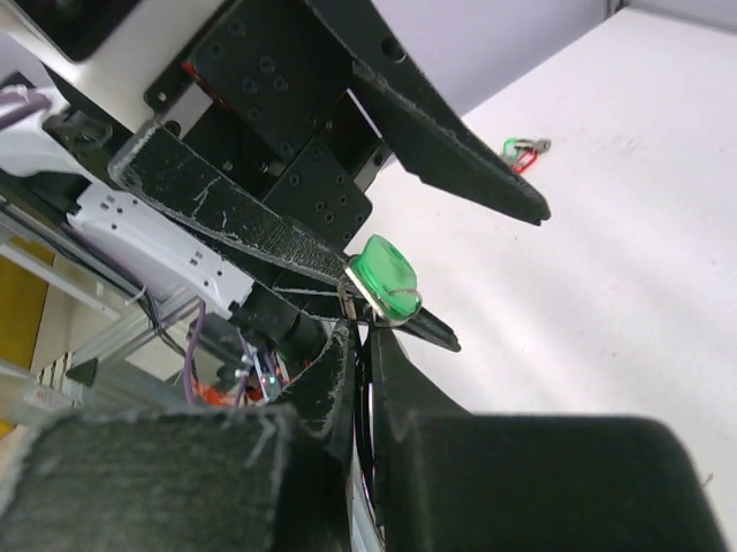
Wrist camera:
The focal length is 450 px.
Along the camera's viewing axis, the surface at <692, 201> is 51 centimeters out.
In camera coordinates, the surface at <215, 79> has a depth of 15 centimeters.
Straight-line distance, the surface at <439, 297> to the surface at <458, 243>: 9 centimeters.
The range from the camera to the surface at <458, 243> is 62 centimeters.
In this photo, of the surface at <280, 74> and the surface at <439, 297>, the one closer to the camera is the surface at <280, 74>.
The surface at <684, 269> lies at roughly 47 centimeters from the camera.
